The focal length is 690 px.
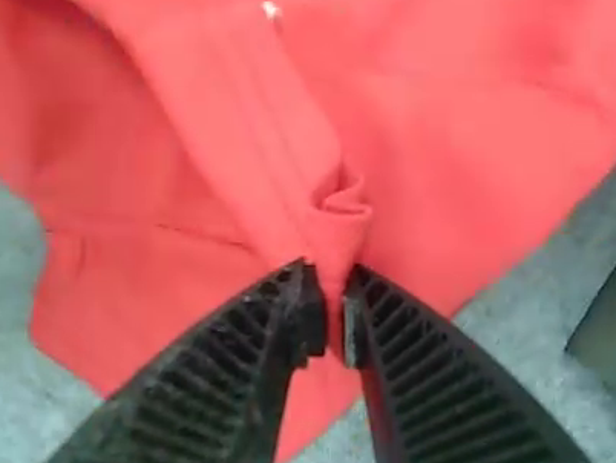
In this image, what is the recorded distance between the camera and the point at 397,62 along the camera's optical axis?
21.5cm

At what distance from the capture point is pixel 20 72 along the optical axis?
0.231 m

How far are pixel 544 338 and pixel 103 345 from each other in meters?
0.159

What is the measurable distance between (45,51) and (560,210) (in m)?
0.168

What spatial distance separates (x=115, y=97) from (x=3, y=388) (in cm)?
11.7

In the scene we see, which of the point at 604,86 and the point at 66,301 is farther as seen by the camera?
the point at 66,301

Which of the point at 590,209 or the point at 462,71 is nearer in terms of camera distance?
the point at 462,71

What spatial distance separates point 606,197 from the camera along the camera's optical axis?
0.246 meters

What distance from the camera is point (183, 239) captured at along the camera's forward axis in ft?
0.774

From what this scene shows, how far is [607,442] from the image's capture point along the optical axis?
0.878ft

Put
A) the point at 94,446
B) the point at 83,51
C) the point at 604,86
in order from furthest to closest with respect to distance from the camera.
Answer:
the point at 83,51, the point at 604,86, the point at 94,446

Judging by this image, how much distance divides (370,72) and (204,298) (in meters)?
0.093

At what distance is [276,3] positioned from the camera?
8.56 inches

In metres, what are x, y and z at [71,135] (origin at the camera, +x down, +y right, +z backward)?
(-0.032, -0.077, -0.234)

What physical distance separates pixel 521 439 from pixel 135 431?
49 mm

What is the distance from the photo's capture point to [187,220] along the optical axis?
23.3cm

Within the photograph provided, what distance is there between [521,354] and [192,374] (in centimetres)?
18.8

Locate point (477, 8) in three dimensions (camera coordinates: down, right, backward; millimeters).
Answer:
(-69, 52, -210)

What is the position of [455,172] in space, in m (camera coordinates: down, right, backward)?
(-0.017, 0.044, -0.204)

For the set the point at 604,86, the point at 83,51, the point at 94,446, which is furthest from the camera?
the point at 83,51

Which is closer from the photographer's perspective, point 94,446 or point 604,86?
point 94,446

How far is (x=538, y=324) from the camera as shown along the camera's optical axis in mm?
257

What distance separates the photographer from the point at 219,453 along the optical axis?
3.51 inches
